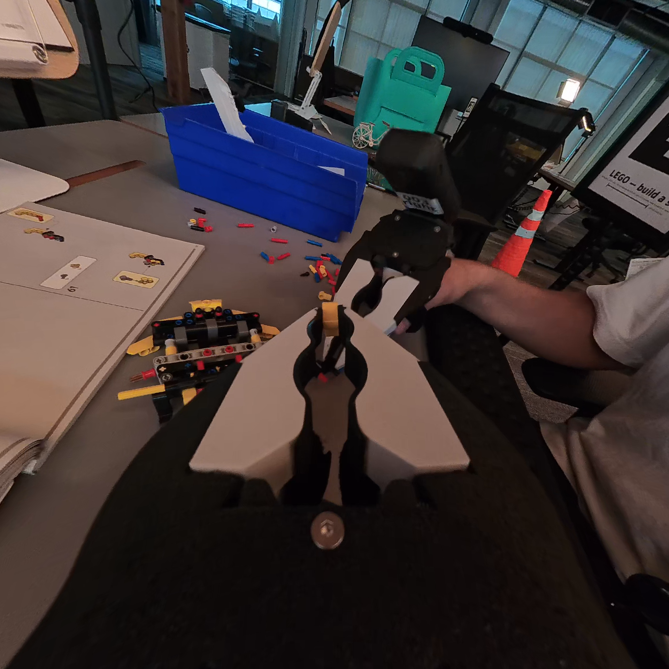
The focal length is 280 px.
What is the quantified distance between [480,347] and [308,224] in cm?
31.2

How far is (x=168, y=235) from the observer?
0.353 m

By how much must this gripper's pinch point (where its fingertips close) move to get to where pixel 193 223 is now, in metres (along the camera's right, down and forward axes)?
(-0.193, -0.137, 0.230)

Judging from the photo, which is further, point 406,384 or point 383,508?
point 406,384

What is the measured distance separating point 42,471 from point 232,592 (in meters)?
0.197

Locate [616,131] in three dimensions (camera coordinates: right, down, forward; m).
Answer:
(4.731, -3.404, 4.708)

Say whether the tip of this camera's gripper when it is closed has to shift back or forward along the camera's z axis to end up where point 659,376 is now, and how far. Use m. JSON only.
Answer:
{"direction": "forward", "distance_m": 0.128}

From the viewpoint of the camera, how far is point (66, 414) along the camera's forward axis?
0.182 m

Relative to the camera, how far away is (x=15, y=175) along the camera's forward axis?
1.135 feet

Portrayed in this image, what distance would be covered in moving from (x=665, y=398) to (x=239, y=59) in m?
6.785

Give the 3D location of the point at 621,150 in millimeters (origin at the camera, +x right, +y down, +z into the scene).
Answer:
(565, -362, 553)

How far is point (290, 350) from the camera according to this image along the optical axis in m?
0.100

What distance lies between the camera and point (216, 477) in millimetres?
62

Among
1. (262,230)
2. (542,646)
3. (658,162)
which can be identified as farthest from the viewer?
(658,162)

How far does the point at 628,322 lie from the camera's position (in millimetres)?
327

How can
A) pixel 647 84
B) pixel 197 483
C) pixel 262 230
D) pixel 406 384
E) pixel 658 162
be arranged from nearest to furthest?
pixel 197 483 < pixel 406 384 < pixel 262 230 < pixel 658 162 < pixel 647 84

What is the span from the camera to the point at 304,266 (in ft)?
1.287

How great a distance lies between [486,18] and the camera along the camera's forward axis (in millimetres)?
4886

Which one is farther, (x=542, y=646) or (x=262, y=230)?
(x=262, y=230)

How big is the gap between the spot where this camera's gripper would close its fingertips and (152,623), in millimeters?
128

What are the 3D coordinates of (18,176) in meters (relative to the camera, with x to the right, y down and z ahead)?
(-0.391, -0.196, 0.348)

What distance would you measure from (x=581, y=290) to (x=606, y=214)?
9.512 ft

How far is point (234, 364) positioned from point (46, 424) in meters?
0.172

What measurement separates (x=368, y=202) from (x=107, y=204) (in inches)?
19.81

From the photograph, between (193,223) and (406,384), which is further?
(193,223)

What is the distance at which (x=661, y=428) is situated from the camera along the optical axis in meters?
0.256

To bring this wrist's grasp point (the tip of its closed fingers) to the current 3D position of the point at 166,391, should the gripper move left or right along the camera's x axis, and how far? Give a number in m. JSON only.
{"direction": "left", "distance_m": 0.105}
